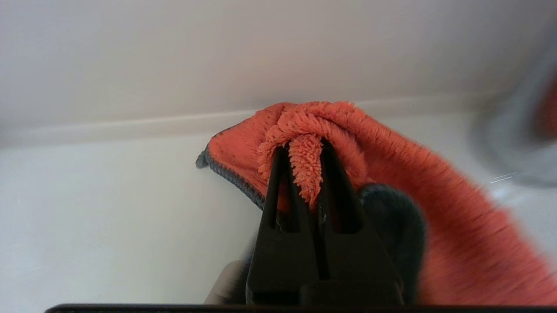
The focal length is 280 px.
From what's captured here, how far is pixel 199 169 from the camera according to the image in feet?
0.642

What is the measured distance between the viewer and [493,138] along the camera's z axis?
0.182 metres

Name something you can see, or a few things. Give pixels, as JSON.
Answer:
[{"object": "towel", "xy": [383, 152]}]

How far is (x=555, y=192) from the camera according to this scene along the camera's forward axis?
0.160 meters

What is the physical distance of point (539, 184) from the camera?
16.4 centimetres

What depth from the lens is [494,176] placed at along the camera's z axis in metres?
0.169

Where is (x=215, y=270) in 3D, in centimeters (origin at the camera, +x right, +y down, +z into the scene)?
(-3.4, 6.0, 15.4)

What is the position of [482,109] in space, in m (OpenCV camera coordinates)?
(0.146, -0.037, 0.199)

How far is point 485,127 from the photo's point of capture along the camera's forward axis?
18.9 cm

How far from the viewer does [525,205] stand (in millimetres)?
158

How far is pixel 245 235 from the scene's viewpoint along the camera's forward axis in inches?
6.46
